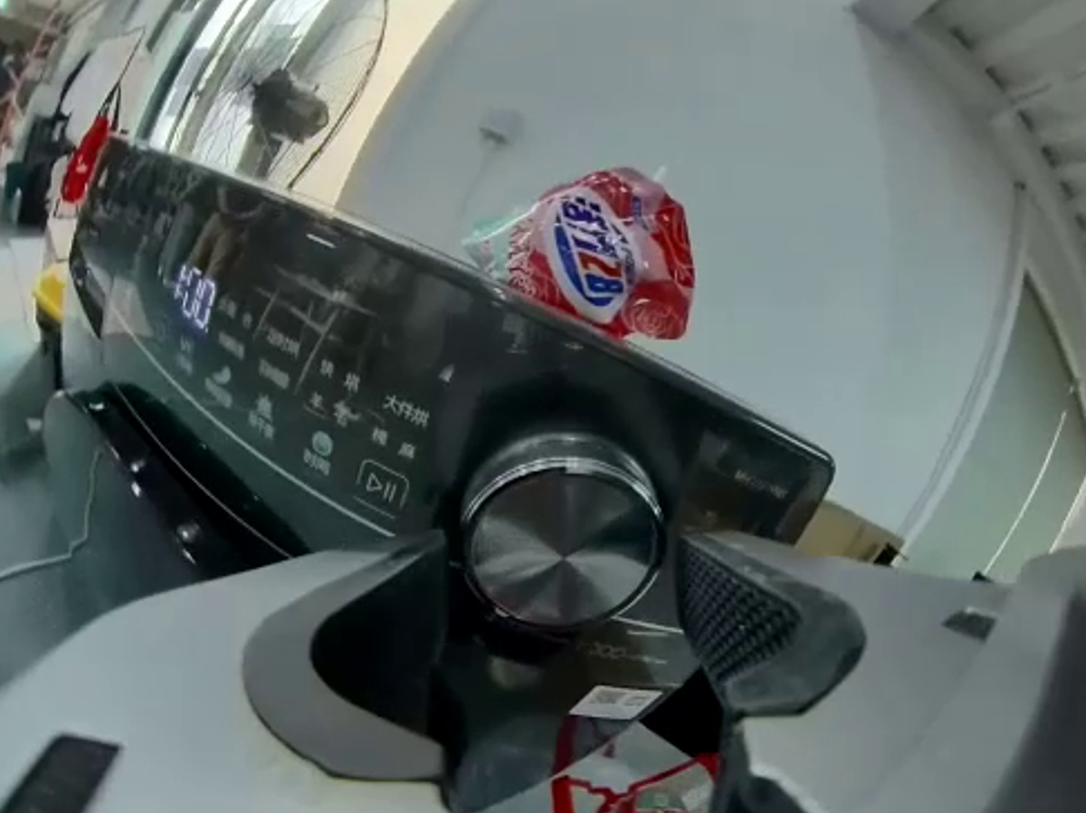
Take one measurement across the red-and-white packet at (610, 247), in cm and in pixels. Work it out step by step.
True size ≈ 20.8 cm
Edge pixels: (528, 210), (693, 284)
Size in the image = √((693 - 528)² + (284 - 210)²) = 181 px
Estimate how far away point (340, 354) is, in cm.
9.6
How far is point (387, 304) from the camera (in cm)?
9.5
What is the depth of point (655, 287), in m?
0.37
